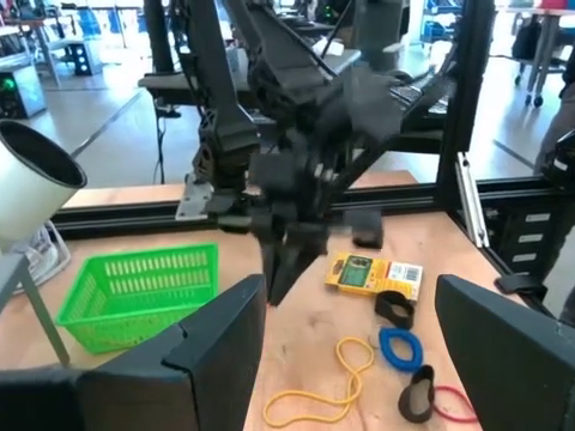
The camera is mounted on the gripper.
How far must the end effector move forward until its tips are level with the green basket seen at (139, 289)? Around 32.0 cm forward.
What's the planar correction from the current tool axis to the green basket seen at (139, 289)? Move the gripper 23.0 cm left and 18.7 cm down.
